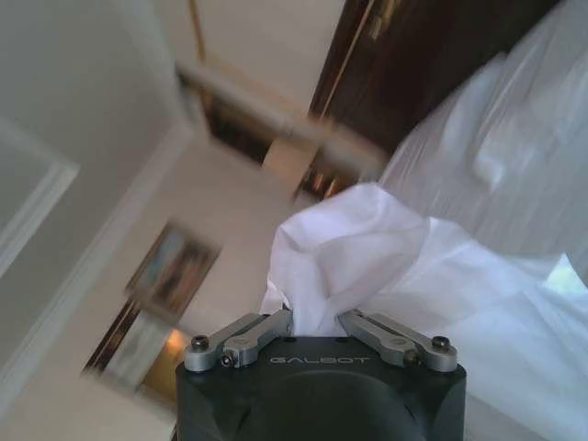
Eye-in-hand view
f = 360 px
<question>Give the 3D distance separating the spot at pixel (15,388) and the spot at pixel (126,254).
[1] 4.5 ft
[2] 7.3 ft
[3] 12.0 ft</question>
<answer>[1] 4.5 ft</answer>
<question>what's the real distance the spot at pixel (128,270) to the spot at pixel (190,250)
[1] 3.4 ft
[2] 2.0 ft</question>
<answer>[2] 2.0 ft</answer>
<question>distance camera the spot at pixel (128,270)
[1] 11.3 ft
[2] 7.8 ft
[3] 16.2 ft</question>
<answer>[1] 11.3 ft</answer>
<question>If you measured straight from the spot at pixel (159,230) to the spot at pixel (185,278) with a ruler, what would you get?
[1] 3.5 ft
[2] 1.8 ft
[3] 6.6 ft</question>
<answer>[2] 1.8 ft</answer>
